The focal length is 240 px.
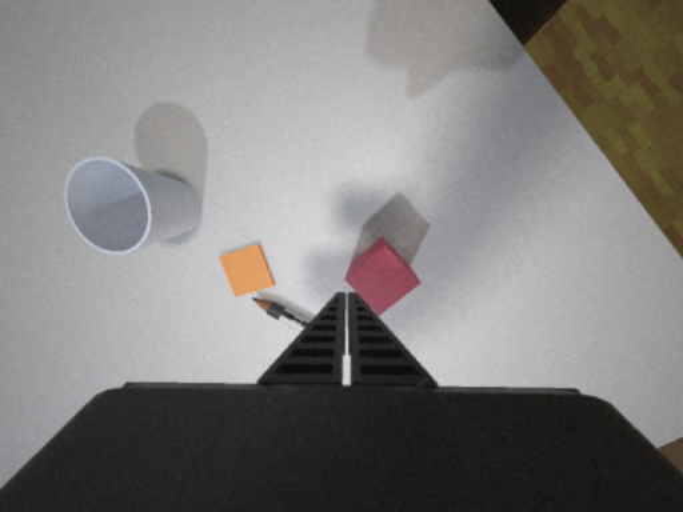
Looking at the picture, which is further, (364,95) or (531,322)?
(531,322)

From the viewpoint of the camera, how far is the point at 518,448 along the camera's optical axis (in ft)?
0.119

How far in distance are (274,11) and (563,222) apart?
1.159 ft

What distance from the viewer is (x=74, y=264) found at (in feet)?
1.055

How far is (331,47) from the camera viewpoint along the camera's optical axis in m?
0.233

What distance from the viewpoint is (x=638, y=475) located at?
1.31 inches

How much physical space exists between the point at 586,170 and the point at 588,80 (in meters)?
1.234

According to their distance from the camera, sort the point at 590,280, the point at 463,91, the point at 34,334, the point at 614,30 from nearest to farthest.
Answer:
the point at 463,91
the point at 590,280
the point at 34,334
the point at 614,30

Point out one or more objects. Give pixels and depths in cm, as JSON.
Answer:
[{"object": "block", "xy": [380, 276], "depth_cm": 21.1}, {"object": "marker", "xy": [282, 314], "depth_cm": 28.2}, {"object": "cup", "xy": [122, 206], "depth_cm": 25.2}, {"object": "tile", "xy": [247, 270], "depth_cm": 28.6}]

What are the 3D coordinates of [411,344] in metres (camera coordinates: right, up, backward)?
(0.084, -0.106, -0.287)

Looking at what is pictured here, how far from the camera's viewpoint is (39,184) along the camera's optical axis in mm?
303

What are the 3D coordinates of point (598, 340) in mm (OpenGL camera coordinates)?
(279, -92, -260)

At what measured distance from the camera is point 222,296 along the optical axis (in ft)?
0.999

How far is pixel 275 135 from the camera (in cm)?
25.6

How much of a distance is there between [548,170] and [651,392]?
276mm

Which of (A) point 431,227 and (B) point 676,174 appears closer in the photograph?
(A) point 431,227

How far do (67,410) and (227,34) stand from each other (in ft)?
1.917

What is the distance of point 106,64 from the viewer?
0.860ft
